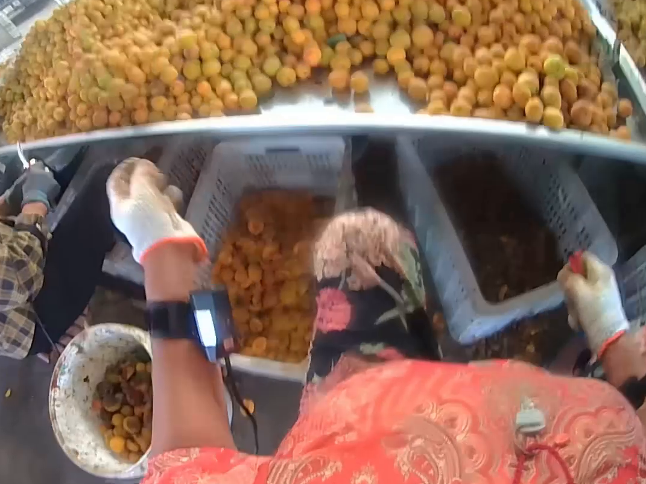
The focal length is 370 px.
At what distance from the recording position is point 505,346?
80.4 cm

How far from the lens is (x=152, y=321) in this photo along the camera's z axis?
32.1 centimetres

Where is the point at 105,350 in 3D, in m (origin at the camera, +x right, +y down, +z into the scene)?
(-0.473, 0.249, 0.690)

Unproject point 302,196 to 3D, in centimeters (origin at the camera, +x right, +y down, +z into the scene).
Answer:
(-5.6, -13.0, 104.4)

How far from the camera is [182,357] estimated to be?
32.2cm

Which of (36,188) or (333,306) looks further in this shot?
(36,188)

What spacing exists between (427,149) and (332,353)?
1.567 ft

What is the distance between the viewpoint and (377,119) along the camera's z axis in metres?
0.725

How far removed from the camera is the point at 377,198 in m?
1.191

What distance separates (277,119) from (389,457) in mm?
672

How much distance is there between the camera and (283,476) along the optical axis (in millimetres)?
217

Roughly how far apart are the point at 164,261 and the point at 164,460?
188 millimetres

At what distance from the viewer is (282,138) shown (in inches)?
33.04

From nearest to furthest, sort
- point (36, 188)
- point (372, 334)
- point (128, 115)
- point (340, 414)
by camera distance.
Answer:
1. point (340, 414)
2. point (372, 334)
3. point (36, 188)
4. point (128, 115)

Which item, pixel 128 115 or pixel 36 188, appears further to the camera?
pixel 128 115

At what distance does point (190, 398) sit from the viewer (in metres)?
0.316

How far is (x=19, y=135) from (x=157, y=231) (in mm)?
1077

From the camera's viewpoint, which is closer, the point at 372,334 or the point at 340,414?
the point at 340,414

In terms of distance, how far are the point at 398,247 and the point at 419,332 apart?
11.9 centimetres

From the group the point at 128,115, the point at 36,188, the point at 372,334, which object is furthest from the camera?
the point at 128,115

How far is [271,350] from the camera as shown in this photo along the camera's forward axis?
884 mm

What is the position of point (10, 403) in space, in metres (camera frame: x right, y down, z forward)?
(-1.190, 0.667, 0.958)

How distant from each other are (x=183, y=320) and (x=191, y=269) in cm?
5.4
